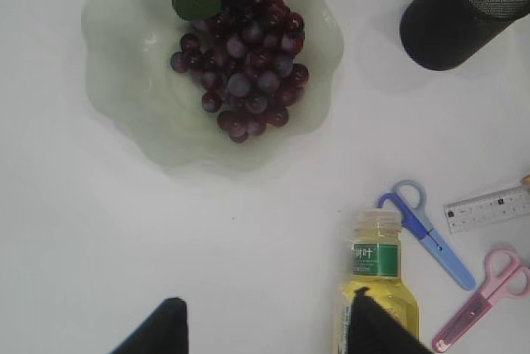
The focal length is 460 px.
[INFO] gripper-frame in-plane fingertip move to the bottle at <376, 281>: Right by 4 inches and down by 5 inches.
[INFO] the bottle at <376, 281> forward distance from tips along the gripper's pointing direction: 10 inches.
